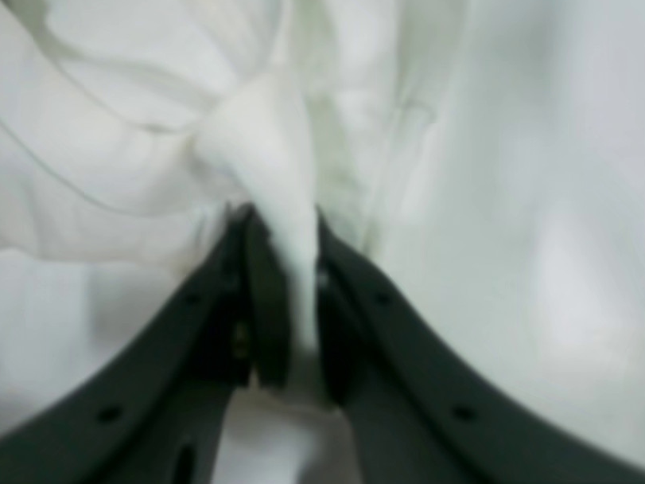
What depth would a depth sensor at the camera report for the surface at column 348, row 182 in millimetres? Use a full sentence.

Looking through the camera, the surface at column 348, row 182 is about 128 millimeters away.

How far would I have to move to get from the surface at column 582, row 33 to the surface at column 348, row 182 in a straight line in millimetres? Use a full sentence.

The vector from the surface at column 582, row 33 to the surface at column 348, row 182 has a length of 99 millimeters.

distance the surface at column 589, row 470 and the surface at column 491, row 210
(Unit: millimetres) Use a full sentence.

Going straight from the surface at column 589, row 470 to the surface at column 491, row 210 covers 110 millimeters.

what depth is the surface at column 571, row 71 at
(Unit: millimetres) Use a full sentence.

Seen from the camera, the surface at column 571, row 71 lies at a depth of 155 millimeters.

